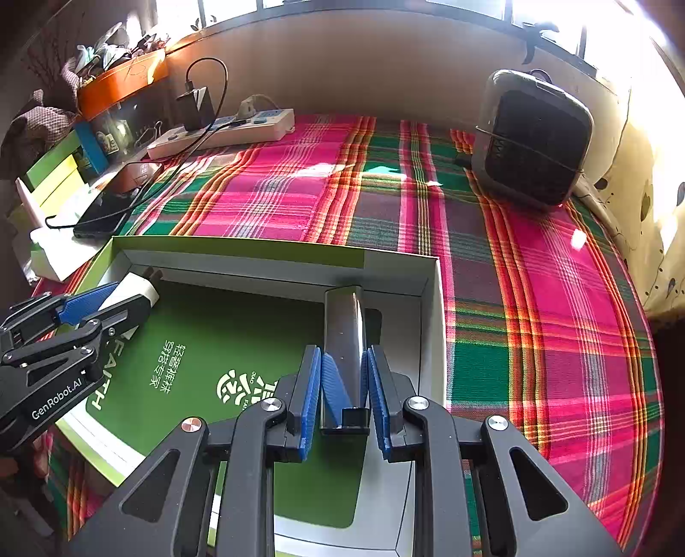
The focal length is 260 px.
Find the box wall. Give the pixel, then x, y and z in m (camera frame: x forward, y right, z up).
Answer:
(256, 248), at (0.141, -0.047, 0.022)

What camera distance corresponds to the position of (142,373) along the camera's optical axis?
0.125 m

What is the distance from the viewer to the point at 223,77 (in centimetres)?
35.7

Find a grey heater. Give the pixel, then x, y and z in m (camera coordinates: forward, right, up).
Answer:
[534, 137], at (0.160, 0.175, 0.136)

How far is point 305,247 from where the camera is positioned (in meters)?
0.136

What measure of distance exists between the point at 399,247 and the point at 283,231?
0.087m

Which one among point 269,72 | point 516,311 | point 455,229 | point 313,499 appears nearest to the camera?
point 313,499

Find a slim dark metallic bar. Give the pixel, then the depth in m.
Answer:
[344, 338], 0.121 m

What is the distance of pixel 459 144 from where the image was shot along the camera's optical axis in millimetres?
295

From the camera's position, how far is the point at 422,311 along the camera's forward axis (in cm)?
14.2

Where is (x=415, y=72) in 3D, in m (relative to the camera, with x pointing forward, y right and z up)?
(0.297, 0.117, 0.335)

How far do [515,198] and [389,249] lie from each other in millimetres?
161

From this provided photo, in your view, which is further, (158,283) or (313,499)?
(158,283)

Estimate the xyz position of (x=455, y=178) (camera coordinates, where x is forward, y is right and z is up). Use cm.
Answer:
(24.0, 12.0, 11.3)

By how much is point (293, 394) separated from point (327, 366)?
34 mm

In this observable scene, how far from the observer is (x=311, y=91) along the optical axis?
36.4 centimetres

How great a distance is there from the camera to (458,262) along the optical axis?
0.172 metres

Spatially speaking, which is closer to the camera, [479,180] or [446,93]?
[479,180]

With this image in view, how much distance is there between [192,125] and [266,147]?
16.2cm

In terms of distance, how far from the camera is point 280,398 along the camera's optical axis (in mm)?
79
